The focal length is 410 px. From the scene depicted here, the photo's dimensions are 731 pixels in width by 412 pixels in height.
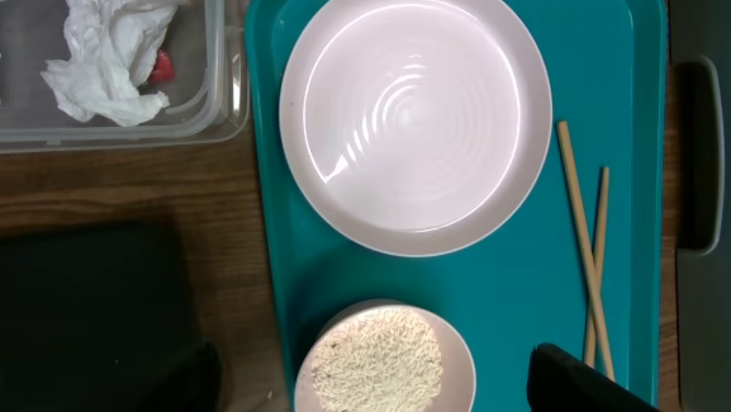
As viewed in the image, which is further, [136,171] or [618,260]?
[618,260]

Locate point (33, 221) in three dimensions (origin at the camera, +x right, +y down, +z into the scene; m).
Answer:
(-0.209, 0.010, 0.262)

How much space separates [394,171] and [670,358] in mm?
312

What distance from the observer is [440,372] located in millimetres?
299

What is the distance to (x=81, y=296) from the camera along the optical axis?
26.7 centimetres

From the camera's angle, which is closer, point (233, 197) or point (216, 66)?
point (216, 66)

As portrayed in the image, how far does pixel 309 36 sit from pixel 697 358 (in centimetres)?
41.0

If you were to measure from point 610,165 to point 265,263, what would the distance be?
0.911ft

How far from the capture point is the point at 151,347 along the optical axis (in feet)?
0.913

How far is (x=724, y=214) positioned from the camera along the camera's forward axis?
1.002 ft

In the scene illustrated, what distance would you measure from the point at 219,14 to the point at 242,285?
0.587 ft

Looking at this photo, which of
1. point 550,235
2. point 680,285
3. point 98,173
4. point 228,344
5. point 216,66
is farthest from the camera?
point 680,285

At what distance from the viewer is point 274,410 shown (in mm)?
302

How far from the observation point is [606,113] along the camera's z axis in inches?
12.50

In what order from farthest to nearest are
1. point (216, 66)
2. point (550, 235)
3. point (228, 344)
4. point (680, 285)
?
point (680, 285)
point (550, 235)
point (228, 344)
point (216, 66)

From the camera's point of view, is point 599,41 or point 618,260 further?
point 618,260

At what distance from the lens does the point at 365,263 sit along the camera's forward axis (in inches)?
11.73

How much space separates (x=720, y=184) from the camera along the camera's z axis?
304 millimetres

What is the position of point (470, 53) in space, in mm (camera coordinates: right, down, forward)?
(73, -105, 285)

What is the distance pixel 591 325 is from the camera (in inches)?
13.20

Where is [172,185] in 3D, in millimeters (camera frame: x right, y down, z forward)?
(-126, -13, 273)

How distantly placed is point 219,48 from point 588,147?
27.7 centimetres

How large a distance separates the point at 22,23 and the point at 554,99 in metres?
0.350
